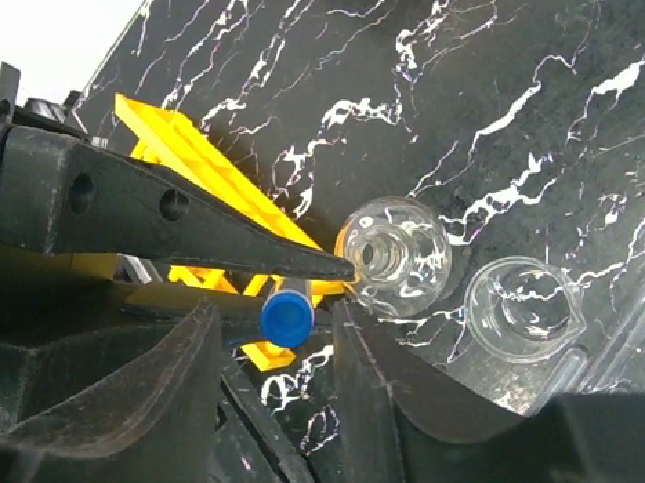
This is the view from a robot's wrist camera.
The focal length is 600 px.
The true width of the blue cap seen at <286, 315> is 1.7 centimetres.
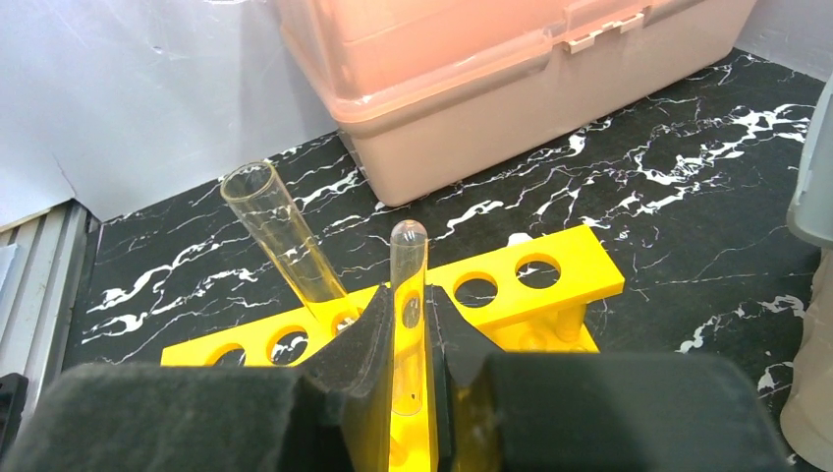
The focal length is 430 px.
The true width of the tube seen at <252, 191> is 1.7 centimetres.
